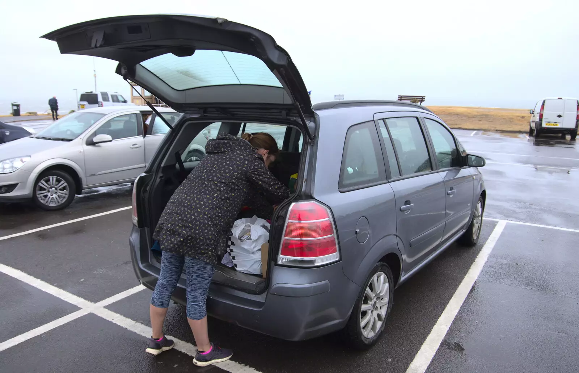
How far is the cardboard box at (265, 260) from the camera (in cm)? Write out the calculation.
Endpoints: (264, 242), (263, 277)
True size ≈ 23.2 cm
Size in pixels = √((264 - 263)² + (277 - 242)²) = 35 px
Focal length ≈ 420 px
Distance from the camera = focal length · true size / size in pixels = 420 · 23.2 / 35 = 278.4 cm
